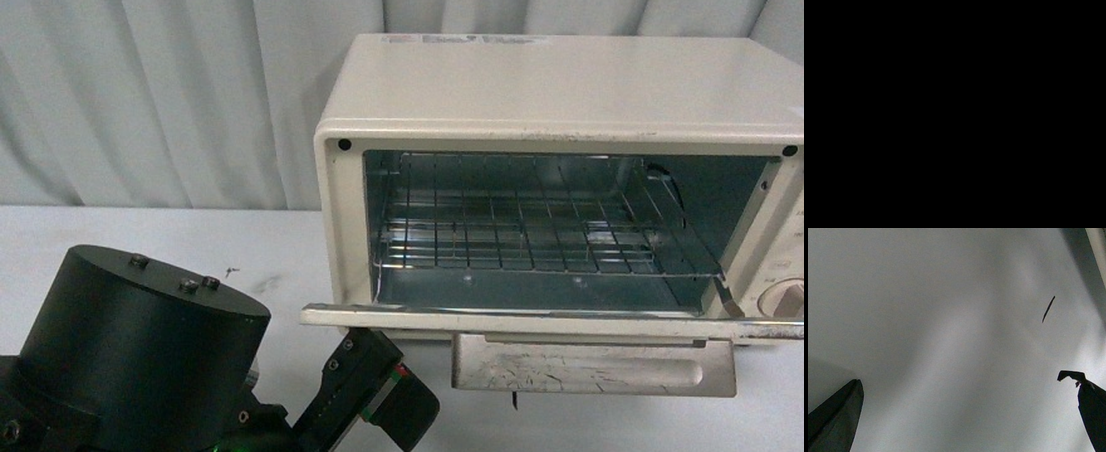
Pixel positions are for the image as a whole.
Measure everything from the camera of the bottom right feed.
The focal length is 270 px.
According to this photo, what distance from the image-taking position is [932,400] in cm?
13.3

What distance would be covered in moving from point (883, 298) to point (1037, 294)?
0.395 feet

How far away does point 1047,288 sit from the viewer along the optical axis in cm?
19.3

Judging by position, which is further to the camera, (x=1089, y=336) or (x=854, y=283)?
(x=1089, y=336)

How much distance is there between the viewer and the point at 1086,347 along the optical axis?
0.965 feet

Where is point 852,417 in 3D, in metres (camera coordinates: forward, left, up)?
(0.087, 0.034, -0.025)

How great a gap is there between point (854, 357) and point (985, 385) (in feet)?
0.295

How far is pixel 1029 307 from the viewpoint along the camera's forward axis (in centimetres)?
18.3

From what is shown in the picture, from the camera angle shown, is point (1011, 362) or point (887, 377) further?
point (1011, 362)

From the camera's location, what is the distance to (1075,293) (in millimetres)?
233

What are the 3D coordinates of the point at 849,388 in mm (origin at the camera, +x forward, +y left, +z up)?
(86, 35, -16)

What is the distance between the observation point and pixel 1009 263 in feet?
0.500

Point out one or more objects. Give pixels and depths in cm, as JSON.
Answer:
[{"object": "plain white tabletop", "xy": [894, 281], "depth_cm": 10.2}]

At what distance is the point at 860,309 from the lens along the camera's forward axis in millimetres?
95

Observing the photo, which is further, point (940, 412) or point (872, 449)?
point (940, 412)

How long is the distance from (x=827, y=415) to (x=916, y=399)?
0.172ft

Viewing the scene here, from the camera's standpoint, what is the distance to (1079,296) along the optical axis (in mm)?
243

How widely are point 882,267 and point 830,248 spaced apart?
2.0 centimetres
